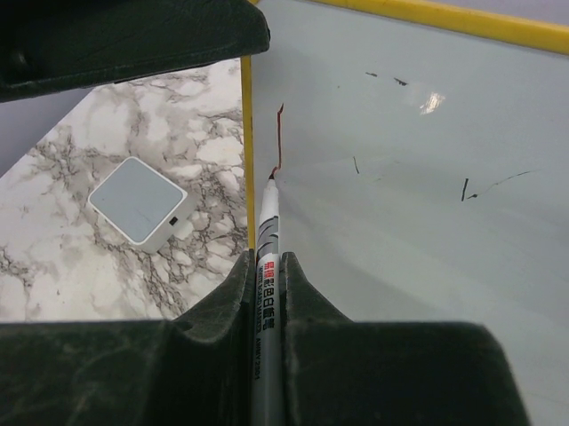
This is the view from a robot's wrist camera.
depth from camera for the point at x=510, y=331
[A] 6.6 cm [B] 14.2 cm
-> B
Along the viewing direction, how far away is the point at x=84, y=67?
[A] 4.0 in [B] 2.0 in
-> A
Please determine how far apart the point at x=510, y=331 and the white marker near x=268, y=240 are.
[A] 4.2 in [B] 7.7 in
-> A
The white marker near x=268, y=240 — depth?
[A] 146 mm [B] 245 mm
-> A
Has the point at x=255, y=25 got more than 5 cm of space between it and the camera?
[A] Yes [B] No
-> A
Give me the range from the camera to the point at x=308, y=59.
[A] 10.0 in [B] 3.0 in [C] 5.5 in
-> C
